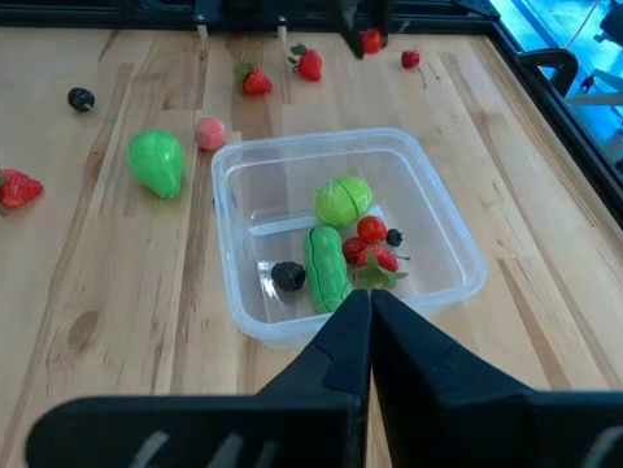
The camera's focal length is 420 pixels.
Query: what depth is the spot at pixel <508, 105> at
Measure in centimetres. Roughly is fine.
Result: Depth: 51 centimetres.
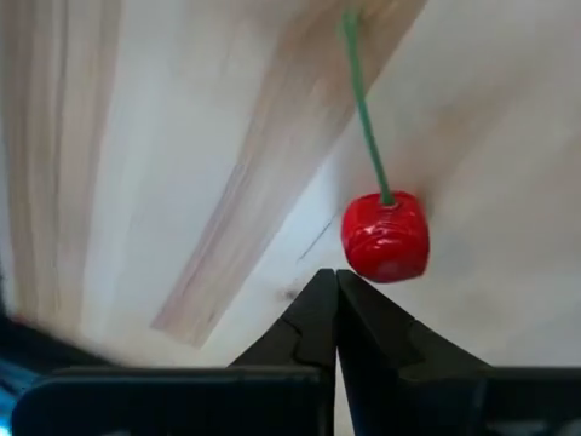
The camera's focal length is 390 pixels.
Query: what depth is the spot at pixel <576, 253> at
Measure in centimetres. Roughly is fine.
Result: Depth: 10 centimetres.
